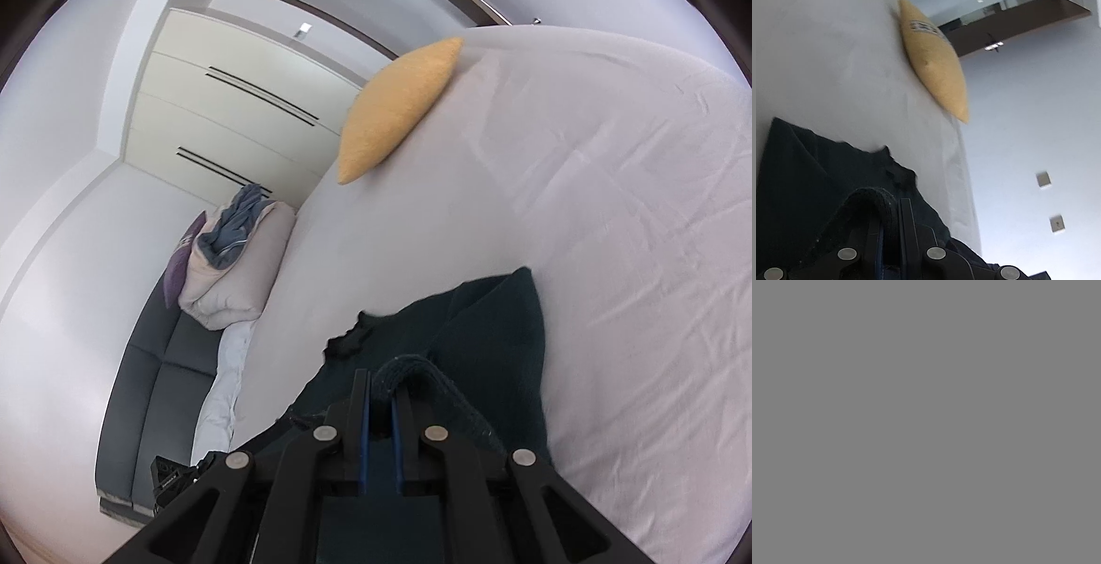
deeper of point (877, 172) and the yellow cushion @ (933, 65): yellow cushion @ (933, 65)
depth separation the dark green knit garment @ (797, 181) to point (1025, 182) (meters): 1.71
real distance point (1025, 182) to the dark green knit garment @ (797, 181) (meters): 1.99
depth at point (1001, 216) (meters): 1.87
point (1048, 139) to point (768, 97) depth separation (meters): 1.78
point (1039, 88) compared to point (994, 221), nearer: point (994, 221)
the yellow cushion @ (933, 65)–point (768, 97) distance (meters): 0.63
est. distance point (994, 221) to point (1001, 216) (meters): 0.07
